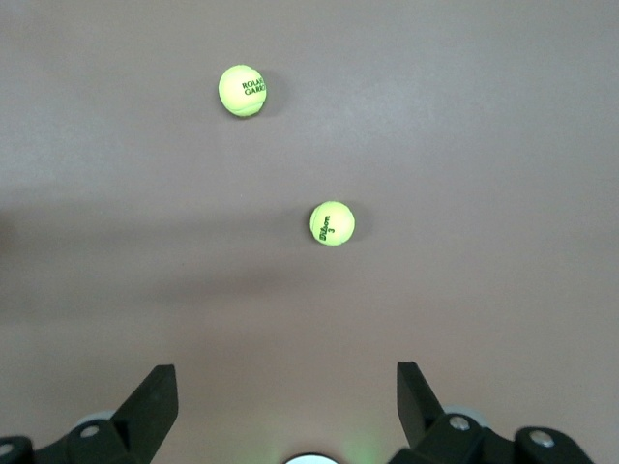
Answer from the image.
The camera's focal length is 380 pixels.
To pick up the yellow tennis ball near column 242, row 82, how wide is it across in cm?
6.5

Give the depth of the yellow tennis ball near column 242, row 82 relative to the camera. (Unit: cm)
51.6

